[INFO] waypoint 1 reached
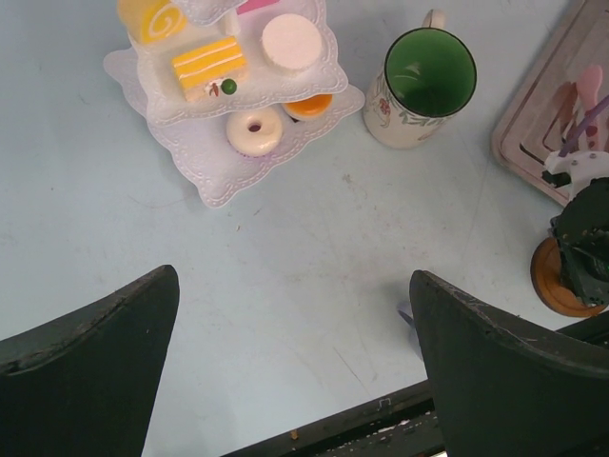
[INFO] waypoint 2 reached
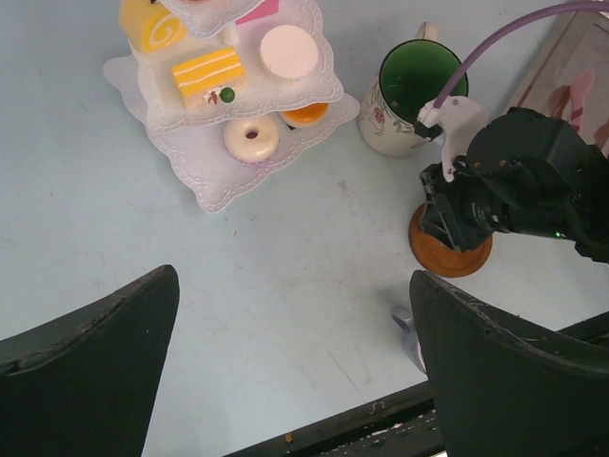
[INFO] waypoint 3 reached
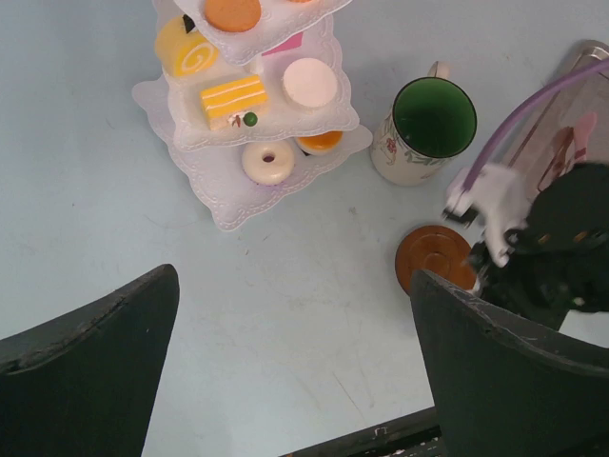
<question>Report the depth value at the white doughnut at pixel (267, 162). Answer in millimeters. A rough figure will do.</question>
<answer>531</answer>
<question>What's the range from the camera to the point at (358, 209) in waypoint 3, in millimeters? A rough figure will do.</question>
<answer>562</answer>
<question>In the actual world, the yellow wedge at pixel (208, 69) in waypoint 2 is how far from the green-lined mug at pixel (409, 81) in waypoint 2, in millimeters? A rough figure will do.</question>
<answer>246</answer>
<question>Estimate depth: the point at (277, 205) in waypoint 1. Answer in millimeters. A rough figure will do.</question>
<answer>517</answer>
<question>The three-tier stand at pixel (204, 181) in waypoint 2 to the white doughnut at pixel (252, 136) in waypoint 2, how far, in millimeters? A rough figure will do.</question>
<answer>82</answer>
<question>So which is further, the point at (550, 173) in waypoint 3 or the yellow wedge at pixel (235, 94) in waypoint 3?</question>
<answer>point at (550, 173) in waypoint 3</answer>
